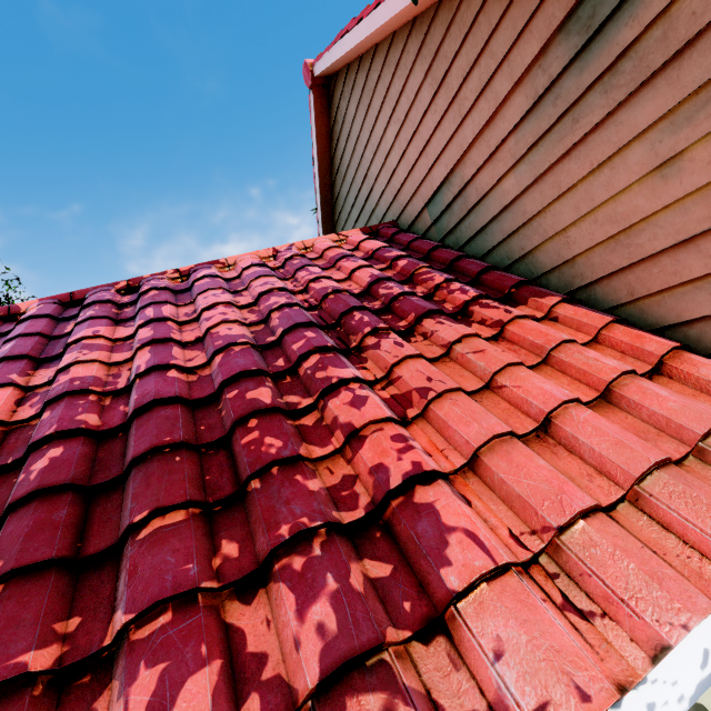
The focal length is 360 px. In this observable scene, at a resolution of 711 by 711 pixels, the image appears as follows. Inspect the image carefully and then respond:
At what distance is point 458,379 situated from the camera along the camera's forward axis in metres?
2.37

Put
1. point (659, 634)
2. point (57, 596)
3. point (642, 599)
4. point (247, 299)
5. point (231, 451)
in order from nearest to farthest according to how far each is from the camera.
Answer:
point (659, 634)
point (642, 599)
point (57, 596)
point (231, 451)
point (247, 299)

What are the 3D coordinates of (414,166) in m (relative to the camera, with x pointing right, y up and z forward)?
(0.75, 2.39, 4.48)

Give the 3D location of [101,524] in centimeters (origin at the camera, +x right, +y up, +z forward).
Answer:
(-122, -81, 171)

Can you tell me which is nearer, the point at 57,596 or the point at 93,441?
the point at 57,596

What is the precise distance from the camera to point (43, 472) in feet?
6.12

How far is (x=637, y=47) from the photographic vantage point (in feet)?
7.18

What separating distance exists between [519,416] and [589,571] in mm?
852

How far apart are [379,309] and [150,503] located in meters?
2.24

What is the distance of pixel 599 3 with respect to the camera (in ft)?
7.50

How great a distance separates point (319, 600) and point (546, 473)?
3.71ft

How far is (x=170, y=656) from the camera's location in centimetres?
120

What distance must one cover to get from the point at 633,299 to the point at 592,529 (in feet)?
6.59

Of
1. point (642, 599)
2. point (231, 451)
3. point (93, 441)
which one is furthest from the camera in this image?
point (93, 441)

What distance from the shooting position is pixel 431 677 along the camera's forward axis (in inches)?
46.3

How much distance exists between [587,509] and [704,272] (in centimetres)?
183

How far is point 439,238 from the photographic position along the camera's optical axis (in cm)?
448

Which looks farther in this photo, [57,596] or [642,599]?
[57,596]

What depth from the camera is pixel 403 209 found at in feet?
16.4

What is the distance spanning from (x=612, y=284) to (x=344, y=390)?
2.26 metres

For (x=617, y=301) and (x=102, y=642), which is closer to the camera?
(x=102, y=642)

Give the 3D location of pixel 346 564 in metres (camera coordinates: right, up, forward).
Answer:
(-0.04, -0.83, 1.41)

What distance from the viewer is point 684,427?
1.82 meters
